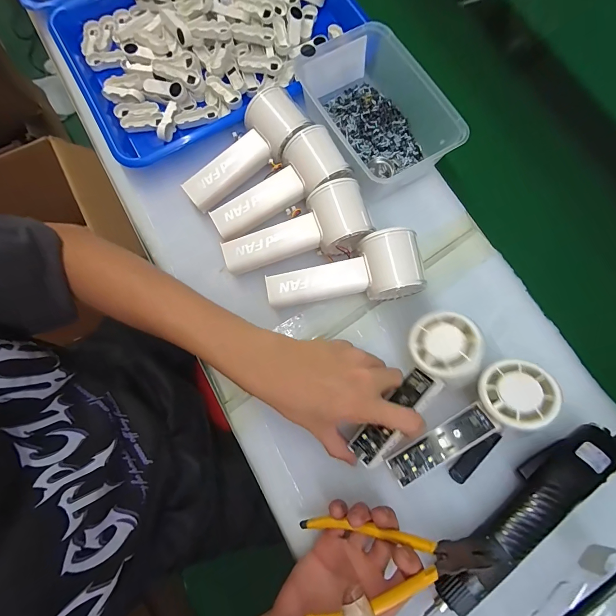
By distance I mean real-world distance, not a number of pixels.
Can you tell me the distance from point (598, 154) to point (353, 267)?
0.940 meters

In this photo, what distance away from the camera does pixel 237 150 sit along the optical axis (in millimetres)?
350

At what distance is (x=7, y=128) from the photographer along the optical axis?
2.904 feet

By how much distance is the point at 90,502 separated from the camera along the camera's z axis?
0.869 ft

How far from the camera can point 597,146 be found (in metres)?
0.856

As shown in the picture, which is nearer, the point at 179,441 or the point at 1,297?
the point at 1,297

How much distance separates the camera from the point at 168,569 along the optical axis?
0.413 m

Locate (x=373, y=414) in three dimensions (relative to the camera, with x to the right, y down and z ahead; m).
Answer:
(0.050, 0.081, 0.257)

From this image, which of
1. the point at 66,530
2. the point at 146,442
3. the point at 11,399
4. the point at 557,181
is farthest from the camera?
the point at 557,181

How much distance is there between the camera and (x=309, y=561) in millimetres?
287

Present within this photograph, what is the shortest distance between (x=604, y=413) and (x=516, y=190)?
3.052 ft

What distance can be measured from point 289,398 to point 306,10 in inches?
18.40

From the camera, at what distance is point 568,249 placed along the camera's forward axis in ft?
2.854

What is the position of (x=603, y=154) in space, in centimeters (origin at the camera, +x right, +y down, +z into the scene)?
(73.5, -38.2, 84.0)

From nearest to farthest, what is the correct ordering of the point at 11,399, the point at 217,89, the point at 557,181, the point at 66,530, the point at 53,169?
1. the point at 66,530
2. the point at 11,399
3. the point at 217,89
4. the point at 53,169
5. the point at 557,181

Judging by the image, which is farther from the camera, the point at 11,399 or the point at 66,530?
the point at 11,399

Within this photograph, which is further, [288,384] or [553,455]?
[553,455]

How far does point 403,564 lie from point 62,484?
10.54 inches

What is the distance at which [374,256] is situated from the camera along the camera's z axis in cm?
31.2

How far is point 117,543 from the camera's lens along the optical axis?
10.89 inches

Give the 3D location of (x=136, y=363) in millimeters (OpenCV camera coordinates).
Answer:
(-234, 76, 462)

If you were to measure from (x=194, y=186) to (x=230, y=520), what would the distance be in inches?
17.13

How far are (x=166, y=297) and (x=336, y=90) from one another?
0.310m
